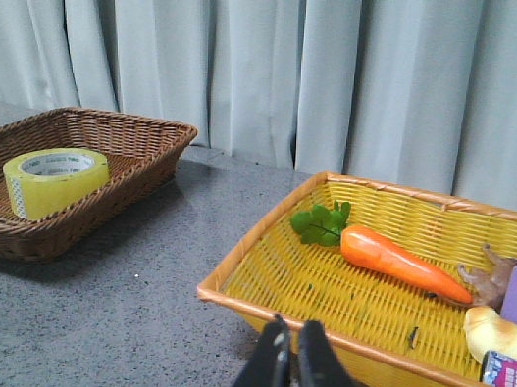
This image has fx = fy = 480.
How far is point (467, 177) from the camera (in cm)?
69.1
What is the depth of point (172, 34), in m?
0.76
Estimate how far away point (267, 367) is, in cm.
8.9
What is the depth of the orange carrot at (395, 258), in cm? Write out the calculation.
Real size ≈ 12.2 cm
Edge pixels: (340, 238), (455, 280)
Apparent size = √((455 - 340)² + (280 - 238)²) = 122 px
Depth = focal length · real size / apparent size = 480 · 12.2 / 122 = 48.0 cm
